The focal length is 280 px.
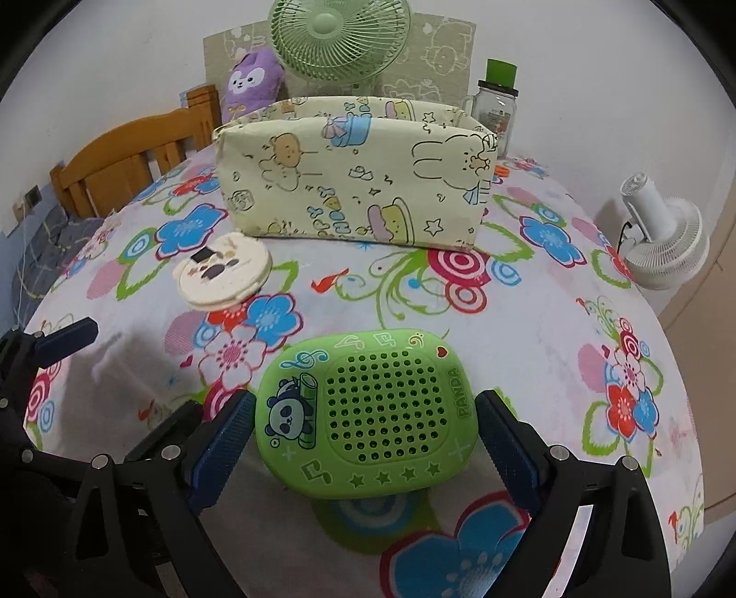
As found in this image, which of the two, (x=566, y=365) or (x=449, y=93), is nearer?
(x=566, y=365)

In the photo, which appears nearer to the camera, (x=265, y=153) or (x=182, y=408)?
(x=182, y=408)

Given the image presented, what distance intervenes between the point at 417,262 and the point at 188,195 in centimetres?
30.9

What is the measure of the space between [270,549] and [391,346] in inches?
4.25

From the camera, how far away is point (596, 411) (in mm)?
123

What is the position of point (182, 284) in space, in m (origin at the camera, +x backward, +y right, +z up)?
(-0.173, -0.133, 0.022)

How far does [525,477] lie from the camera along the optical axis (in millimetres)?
64

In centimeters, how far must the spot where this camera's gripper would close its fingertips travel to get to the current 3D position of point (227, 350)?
8.5

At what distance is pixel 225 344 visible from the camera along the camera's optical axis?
5.99 inches

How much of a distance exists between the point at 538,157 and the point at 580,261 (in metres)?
0.461

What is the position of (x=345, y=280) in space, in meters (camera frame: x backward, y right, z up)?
(-0.187, -0.014, 0.023)

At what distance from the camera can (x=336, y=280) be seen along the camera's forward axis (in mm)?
187

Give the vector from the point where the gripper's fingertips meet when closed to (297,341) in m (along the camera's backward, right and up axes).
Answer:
(-0.026, -0.039, 0.022)

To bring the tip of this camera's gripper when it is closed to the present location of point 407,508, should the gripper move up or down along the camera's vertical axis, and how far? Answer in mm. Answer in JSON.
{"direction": "down", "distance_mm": 46}

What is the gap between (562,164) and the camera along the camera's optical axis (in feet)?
1.601

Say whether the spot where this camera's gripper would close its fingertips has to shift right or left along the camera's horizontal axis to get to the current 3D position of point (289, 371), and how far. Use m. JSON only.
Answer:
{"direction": "left", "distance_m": 0.034}

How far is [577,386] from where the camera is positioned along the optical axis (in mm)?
135

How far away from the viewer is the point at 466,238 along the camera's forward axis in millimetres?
195

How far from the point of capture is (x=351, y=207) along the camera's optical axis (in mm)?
187

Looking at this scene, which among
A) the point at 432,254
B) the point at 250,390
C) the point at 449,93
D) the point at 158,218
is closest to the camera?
the point at 250,390

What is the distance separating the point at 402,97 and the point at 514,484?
0.640 meters

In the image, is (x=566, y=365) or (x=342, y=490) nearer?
(x=342, y=490)

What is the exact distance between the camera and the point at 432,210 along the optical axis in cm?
18.1

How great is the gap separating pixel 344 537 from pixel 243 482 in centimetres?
5.1

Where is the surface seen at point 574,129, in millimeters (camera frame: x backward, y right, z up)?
(-413, 484, 430)

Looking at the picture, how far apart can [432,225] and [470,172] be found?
0.158ft

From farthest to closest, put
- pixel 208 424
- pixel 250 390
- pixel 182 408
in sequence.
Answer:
pixel 250 390, pixel 182 408, pixel 208 424
